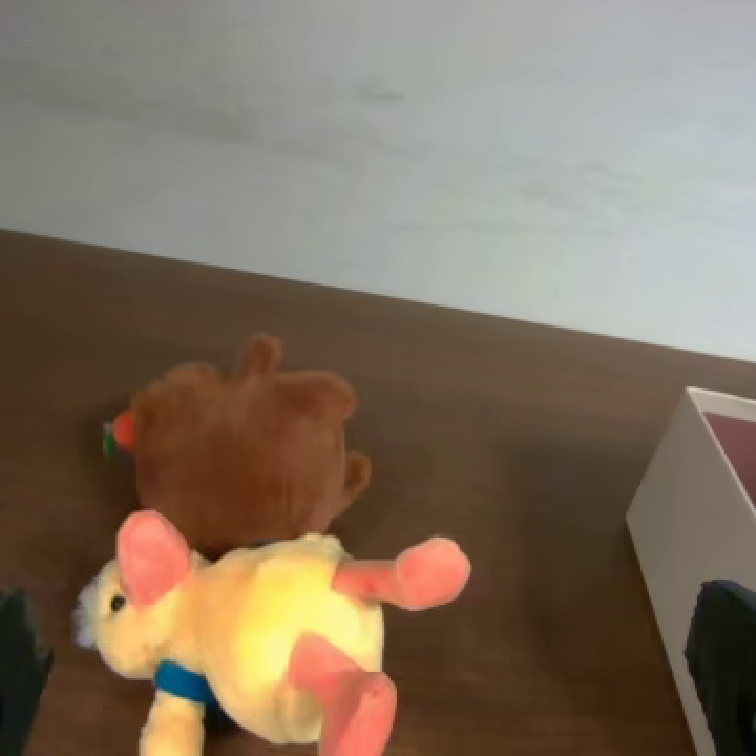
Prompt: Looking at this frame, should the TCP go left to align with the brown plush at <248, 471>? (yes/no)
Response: yes

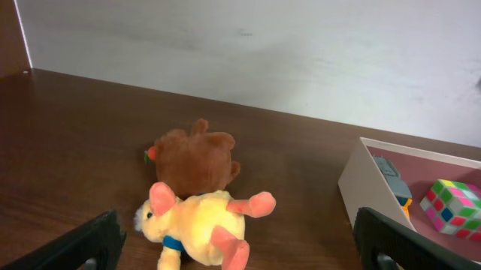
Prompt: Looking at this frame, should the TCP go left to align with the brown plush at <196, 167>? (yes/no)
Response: yes

